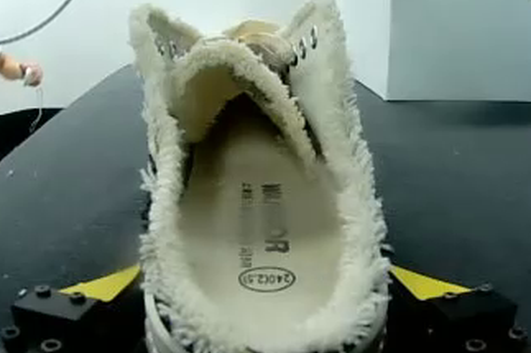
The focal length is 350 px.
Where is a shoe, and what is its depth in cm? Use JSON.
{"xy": [267, 270], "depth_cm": 10.4}
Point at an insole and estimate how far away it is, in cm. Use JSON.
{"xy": [258, 229], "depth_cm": 12.2}
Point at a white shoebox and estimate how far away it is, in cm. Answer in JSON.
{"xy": [431, 38], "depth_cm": 32.7}
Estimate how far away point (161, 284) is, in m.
0.074
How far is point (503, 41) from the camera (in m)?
0.331
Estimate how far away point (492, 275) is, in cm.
12.2
